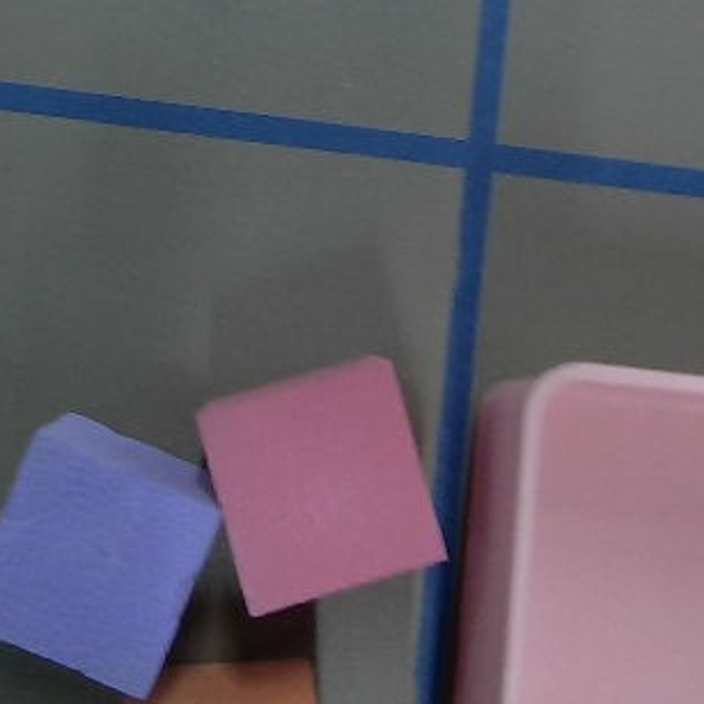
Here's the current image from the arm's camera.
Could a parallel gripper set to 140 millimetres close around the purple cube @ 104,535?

Yes.

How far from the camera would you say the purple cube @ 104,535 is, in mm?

297 millimetres.

